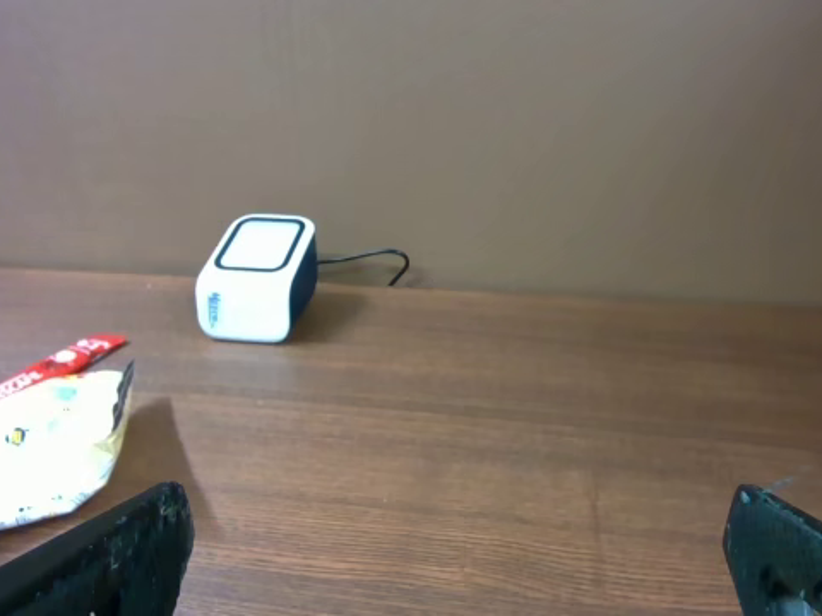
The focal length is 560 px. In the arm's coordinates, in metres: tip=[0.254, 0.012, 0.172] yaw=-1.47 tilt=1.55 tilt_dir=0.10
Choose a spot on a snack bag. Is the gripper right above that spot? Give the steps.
Snack bag: at (16, 469)
Going straight down, the gripper lands: below the image
Offset right in the image ~ -0.247 m
Offset up in the image ~ 0.166 m
Image right, in the arm's axes = (cos(yaw), sin(yaw)) = (cos(-1.47), sin(-1.47)) = (0.101, -0.995)
Image up, in the arm's axes = (-sin(yaw), cos(yaw)) = (0.995, 0.101)
Move = offset right * image right + offset up * image up = -0.247 * (0.101, -0.995) + 0.166 * (0.995, 0.101) = (0.140, 0.263) m
Target = tip + move = (0.254, 0.012) + (0.140, 0.263) = (0.394, 0.275) m
Distance to move = sqrt(0.140**2 + 0.263**2) = 0.298 m
Lined up (within 0.02 m)? 0.298 >= 0.02, so no
